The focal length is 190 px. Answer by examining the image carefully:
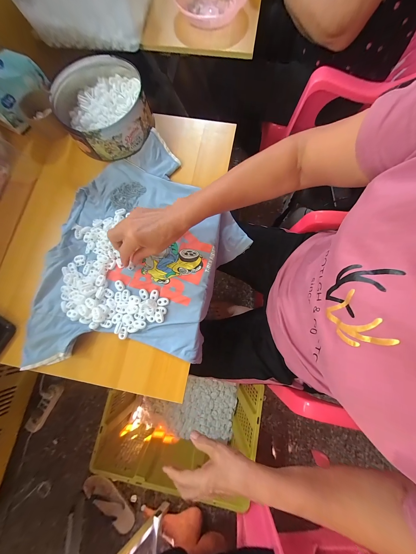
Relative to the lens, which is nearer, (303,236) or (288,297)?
(288,297)

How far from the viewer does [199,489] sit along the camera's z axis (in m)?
0.30

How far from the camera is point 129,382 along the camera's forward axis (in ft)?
1.10

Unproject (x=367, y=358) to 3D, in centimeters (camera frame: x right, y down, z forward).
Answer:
(14.5, 7.4, 17.3)

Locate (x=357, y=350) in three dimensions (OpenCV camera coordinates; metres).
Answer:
(0.143, 0.070, 0.181)

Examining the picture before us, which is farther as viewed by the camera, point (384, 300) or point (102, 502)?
point (102, 502)

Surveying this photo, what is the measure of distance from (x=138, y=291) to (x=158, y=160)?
0.29 m

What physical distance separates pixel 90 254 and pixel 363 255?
43.6 cm

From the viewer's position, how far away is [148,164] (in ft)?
1.38

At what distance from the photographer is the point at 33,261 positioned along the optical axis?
0.42 m

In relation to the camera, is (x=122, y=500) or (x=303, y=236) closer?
(x=303, y=236)

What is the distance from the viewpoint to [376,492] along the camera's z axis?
10.49 inches

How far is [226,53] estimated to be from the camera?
0.48 meters

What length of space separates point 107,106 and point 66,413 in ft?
3.61

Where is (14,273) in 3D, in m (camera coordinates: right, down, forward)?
(-0.402, -0.008, 0.395)

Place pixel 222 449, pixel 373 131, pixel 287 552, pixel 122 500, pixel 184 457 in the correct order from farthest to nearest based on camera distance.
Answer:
pixel 122 500 > pixel 184 457 > pixel 287 552 > pixel 222 449 > pixel 373 131

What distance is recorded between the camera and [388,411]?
158 mm

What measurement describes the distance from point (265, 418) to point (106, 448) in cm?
60.0

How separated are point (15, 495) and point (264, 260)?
52.92 inches

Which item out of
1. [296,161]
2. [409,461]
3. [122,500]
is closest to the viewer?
[409,461]

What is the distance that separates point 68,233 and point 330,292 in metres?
0.47

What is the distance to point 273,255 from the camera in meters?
0.48

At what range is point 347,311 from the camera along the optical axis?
0.20 m
